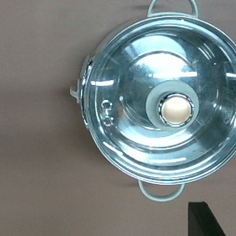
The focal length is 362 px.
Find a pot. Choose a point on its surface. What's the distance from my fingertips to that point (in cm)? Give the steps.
Where the fingertips would meet: at (82, 209), depth ≈ 16.4 cm
Pot: at (174, 97), depth ≈ 46.1 cm
Forward = object depth − fingertip depth = 46.1 − 16.4 = 29.7 cm
Right of the fingertips ≈ 9.8 cm
Down from the fingertips ≈ -3.5 cm
Straight-line distance = √(forward² + right² + down²) = √(29.7² + 9.8² + (-3.5)²) = 31.5 cm
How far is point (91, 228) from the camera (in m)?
0.67
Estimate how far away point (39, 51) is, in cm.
63.3
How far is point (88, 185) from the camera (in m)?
0.66
